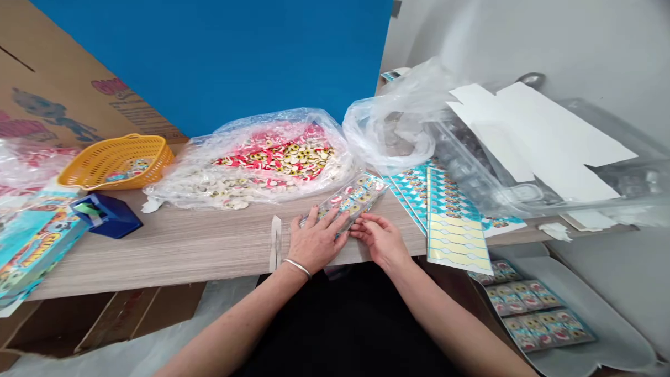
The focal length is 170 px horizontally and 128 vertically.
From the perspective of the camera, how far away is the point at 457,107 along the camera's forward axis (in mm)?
480

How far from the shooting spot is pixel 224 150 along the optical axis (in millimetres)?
527

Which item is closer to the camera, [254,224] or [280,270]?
[280,270]

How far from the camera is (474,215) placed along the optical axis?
1.407 ft

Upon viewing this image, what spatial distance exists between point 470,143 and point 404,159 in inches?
7.21

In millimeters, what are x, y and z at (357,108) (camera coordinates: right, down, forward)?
(53, -254, 414)

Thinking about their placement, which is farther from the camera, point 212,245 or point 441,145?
point 441,145

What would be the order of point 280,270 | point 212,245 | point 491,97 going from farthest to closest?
point 491,97 → point 212,245 → point 280,270

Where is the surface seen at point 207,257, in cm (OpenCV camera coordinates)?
(-29.5, 21.1, 39.2)

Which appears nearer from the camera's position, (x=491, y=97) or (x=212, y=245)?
(x=212, y=245)

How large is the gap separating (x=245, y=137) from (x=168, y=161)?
260 millimetres

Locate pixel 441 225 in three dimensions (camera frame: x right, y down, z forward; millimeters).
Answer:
(252, 115, 410)

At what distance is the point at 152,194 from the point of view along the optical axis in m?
0.418

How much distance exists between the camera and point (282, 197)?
452mm

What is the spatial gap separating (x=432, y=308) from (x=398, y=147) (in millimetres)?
554

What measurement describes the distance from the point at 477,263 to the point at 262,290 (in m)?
0.414

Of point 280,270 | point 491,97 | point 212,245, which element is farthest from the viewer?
point 491,97

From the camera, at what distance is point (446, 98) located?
1.641 feet

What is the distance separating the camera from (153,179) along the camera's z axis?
1.581 feet

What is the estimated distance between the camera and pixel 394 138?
1.947 ft

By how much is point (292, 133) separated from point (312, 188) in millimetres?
239

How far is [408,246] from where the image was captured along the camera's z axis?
15.54 inches

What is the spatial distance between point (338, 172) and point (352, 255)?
27.6 centimetres
